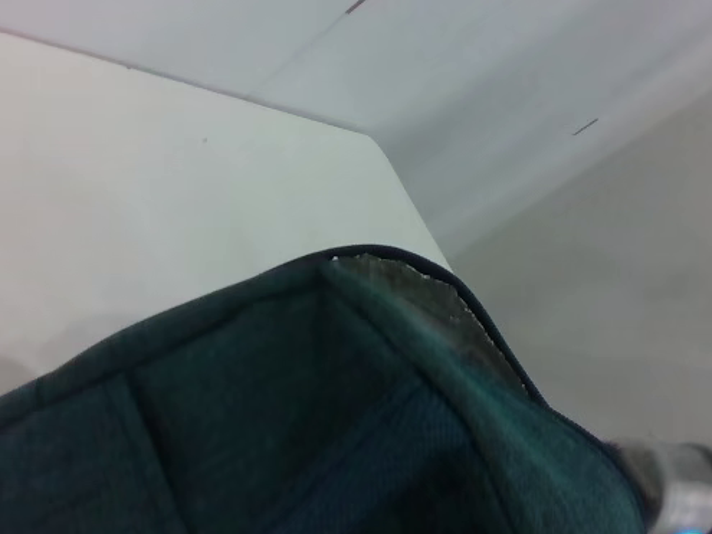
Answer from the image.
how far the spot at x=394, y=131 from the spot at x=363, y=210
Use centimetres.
15.9 centimetres
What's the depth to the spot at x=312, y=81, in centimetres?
69.1 centimetres
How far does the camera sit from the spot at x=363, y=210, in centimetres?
75.3 centimetres
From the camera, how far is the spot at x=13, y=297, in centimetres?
37.7 centimetres
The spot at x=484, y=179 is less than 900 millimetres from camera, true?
No
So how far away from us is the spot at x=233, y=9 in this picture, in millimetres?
548 millimetres
